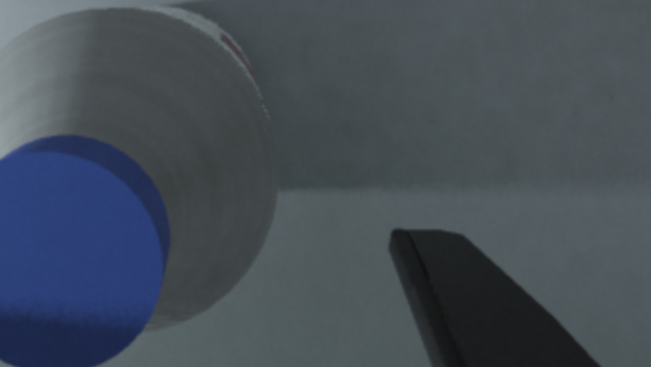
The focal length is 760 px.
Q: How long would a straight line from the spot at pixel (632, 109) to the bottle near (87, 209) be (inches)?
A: 9.1 inches.
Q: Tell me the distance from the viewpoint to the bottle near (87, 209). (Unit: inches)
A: 3.8 inches.
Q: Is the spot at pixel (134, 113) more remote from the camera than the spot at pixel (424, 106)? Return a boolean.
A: False
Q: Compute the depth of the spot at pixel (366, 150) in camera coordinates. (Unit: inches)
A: 10.9 inches.
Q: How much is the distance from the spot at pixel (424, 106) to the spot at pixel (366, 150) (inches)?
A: 1.0 inches.
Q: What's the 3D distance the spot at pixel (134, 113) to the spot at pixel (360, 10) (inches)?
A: 6.2 inches.
